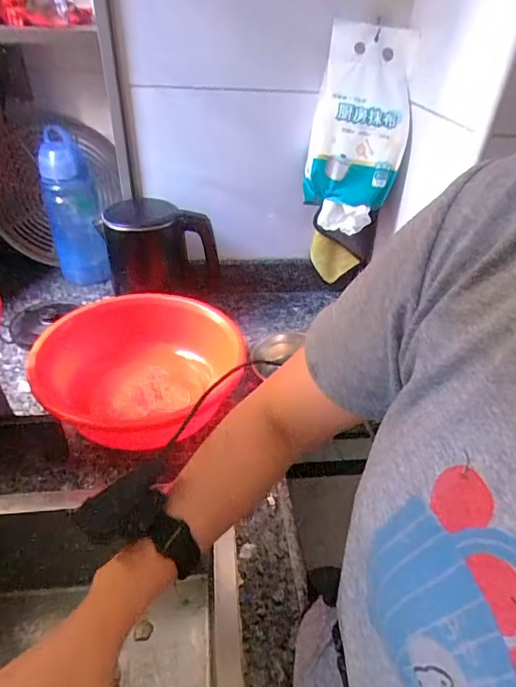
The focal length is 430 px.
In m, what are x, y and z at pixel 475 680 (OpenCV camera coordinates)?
(0.086, 0.133, 0.168)

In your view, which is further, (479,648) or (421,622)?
(421,622)

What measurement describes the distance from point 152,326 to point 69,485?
28.6 centimetres

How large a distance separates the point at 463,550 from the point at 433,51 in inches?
28.82

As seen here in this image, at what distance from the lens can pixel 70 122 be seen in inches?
35.30

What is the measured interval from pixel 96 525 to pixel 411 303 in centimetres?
52.3

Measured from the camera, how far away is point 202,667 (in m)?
0.60

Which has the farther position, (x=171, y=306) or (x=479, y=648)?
(x=171, y=306)

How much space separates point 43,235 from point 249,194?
0.48m

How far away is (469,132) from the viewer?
742 mm

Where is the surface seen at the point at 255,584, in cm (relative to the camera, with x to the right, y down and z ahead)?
(-0.3, 27.6, 48.9)

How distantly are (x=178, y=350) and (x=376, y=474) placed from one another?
0.56m

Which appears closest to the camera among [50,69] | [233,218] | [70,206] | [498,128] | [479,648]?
[479,648]

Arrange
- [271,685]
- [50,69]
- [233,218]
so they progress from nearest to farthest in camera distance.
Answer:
[271,685] → [50,69] → [233,218]

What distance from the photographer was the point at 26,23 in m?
0.66

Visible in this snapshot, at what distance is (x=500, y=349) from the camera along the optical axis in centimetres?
18.8

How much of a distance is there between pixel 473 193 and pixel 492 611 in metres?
0.19

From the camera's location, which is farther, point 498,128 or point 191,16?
point 498,128

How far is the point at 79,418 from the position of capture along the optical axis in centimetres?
53.8

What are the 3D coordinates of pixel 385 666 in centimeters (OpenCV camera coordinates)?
(7.3, 18.3, 24.2)

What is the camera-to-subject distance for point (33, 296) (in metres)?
0.91

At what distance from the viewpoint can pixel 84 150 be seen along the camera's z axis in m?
0.91

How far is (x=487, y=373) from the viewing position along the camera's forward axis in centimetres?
19.1
